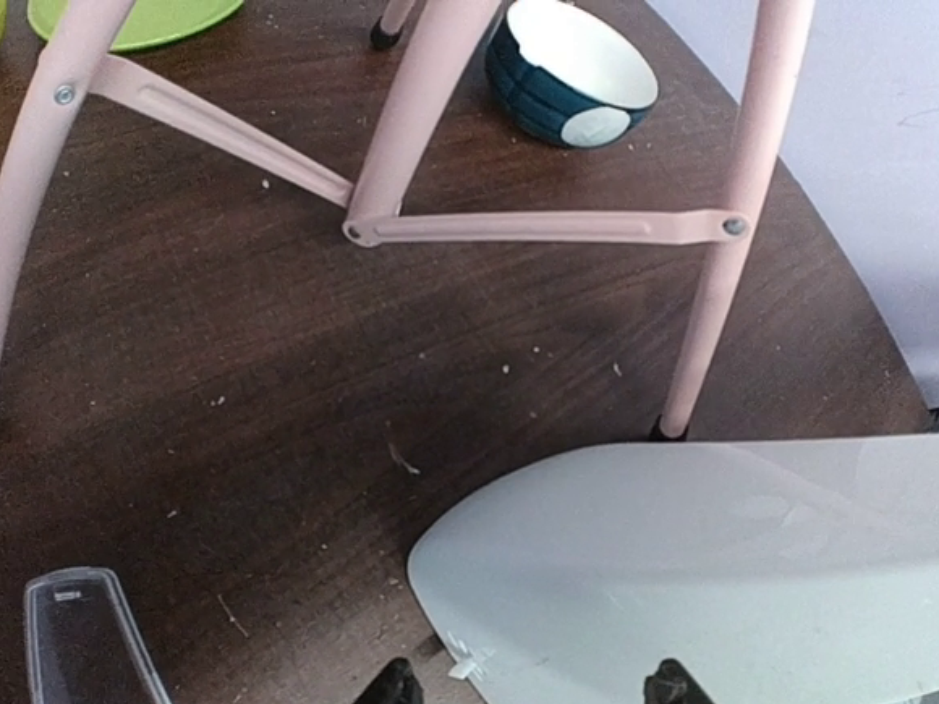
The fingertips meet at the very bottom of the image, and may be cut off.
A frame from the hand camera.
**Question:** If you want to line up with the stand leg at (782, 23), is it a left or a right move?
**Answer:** right

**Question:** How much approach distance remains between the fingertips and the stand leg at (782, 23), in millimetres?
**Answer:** 61

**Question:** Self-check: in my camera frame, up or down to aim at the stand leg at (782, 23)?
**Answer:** up

